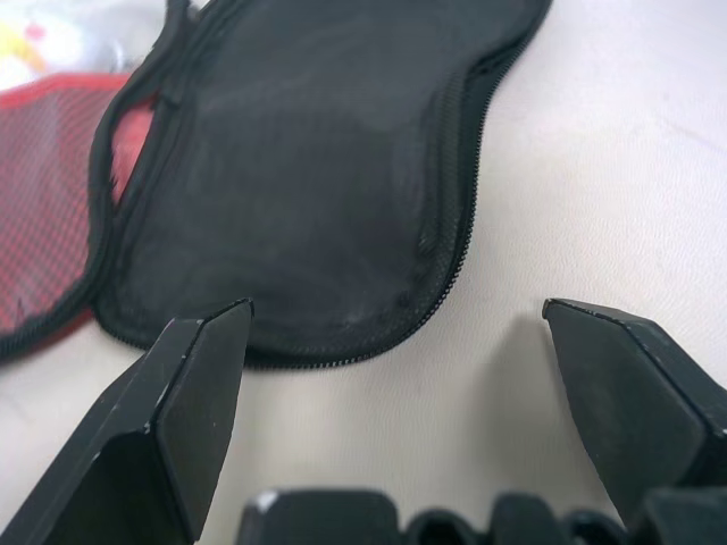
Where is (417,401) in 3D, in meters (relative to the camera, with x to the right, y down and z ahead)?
(0.012, 0.030, 0.107)

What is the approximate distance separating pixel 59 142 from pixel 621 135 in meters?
0.201

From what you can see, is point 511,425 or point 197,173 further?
point 197,173

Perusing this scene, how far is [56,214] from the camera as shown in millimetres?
157

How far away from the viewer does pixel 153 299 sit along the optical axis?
13.3 cm

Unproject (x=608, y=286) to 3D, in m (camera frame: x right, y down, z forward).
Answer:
(0.061, 0.003, 0.113)

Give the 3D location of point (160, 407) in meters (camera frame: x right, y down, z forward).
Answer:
(-0.028, 0.018, 0.061)

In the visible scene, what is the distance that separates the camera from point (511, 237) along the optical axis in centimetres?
12.5

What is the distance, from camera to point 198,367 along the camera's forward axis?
7.0 cm

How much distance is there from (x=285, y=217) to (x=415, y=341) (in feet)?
0.192

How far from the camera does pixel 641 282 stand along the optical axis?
11.2 cm

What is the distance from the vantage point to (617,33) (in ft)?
0.506

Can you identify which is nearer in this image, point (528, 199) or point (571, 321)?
point (571, 321)

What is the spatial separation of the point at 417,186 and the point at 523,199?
0.102ft

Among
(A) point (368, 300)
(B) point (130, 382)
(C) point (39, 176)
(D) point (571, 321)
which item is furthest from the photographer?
(C) point (39, 176)

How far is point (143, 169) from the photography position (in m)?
0.164

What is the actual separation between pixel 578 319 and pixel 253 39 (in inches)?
6.92

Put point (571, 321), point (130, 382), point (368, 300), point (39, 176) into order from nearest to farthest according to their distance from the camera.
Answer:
point (130, 382), point (571, 321), point (368, 300), point (39, 176)

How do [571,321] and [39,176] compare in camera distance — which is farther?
[39,176]

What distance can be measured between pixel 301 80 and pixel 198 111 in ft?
0.136

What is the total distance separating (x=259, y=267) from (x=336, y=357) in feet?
0.121

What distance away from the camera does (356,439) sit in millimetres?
105

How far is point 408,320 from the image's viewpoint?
4.67 inches
